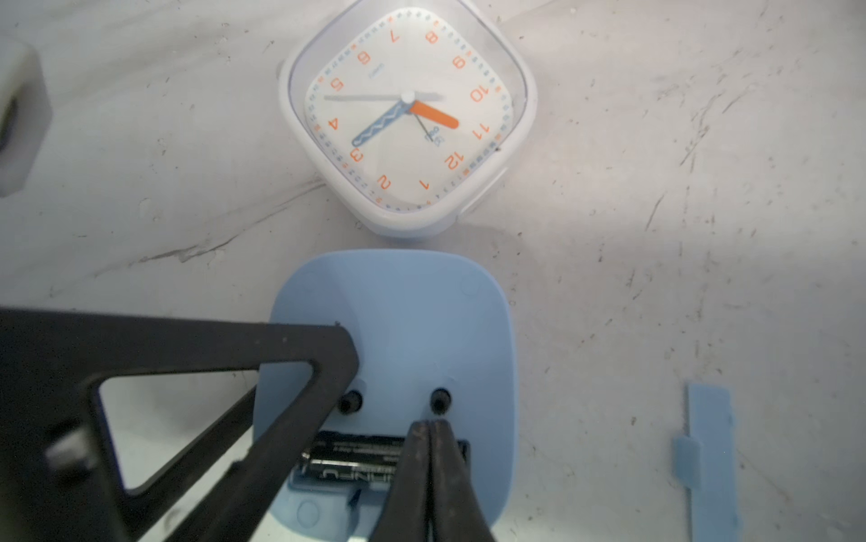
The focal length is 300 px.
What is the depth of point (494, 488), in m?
0.094
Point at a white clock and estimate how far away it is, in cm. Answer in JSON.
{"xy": [410, 96], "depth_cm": 12.3}
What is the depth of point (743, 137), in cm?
14.9
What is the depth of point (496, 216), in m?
0.150
